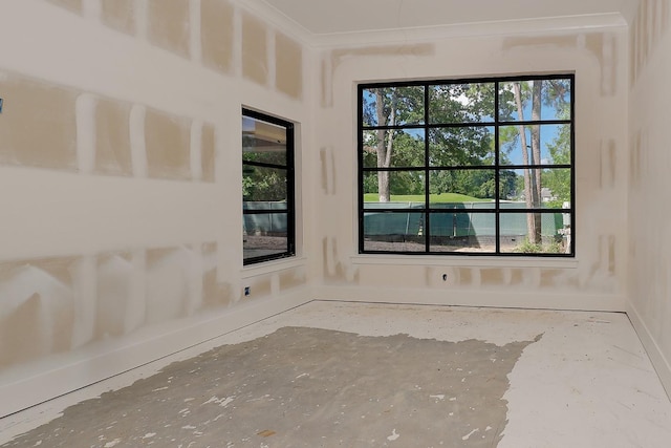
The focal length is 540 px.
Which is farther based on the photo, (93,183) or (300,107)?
(300,107)

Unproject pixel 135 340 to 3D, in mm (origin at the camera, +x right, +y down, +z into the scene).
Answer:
(-1408, 820, 3807)

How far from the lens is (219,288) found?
4.75 m

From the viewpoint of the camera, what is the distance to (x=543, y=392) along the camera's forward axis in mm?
3266

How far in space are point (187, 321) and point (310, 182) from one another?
9.03 feet

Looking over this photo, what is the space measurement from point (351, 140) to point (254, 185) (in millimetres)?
1599

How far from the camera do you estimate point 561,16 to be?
5.73 m

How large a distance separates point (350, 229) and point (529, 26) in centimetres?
301

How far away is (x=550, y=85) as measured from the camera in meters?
6.09

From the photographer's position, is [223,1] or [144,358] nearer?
[144,358]

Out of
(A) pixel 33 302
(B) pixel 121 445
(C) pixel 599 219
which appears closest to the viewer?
(B) pixel 121 445

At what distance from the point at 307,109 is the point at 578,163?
312cm

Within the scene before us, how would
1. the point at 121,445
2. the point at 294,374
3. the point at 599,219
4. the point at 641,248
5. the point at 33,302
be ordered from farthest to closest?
the point at 599,219 > the point at 641,248 > the point at 294,374 > the point at 33,302 > the point at 121,445

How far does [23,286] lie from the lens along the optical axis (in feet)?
9.83

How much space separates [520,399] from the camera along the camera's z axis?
315 cm

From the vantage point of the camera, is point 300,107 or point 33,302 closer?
point 33,302

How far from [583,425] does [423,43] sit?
469 centimetres

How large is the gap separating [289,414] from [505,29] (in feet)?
16.0

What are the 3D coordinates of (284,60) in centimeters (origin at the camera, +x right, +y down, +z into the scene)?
(-56, -179, 590)

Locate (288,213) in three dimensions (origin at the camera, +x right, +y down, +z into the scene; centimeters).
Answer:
(-54, -12, 625)

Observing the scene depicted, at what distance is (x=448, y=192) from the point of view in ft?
20.9

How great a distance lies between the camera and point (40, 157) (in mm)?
3082

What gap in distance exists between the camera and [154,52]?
3.97 metres
